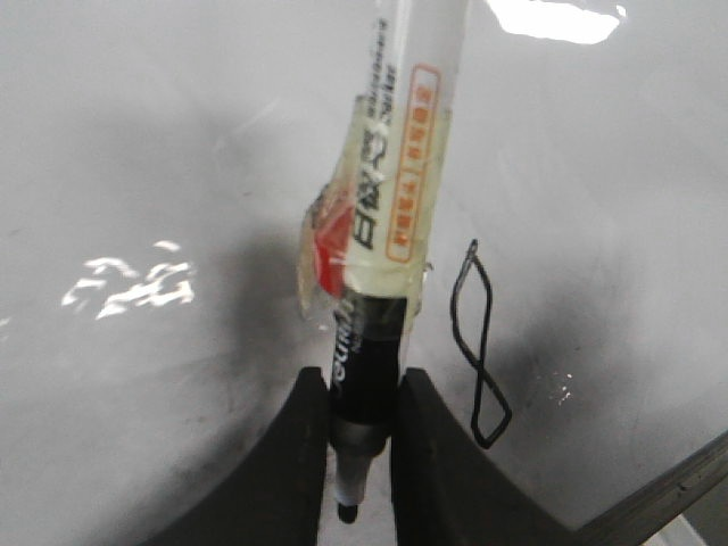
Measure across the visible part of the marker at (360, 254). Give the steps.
True span ≈ 2.6 cm
Opposite edges: (300, 244), (427, 265)
Span in pixels = √((427 - 300)² + (265 - 244)²) = 129 px
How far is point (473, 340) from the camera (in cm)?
18.1
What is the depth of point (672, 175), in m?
0.270
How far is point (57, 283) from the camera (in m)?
0.105
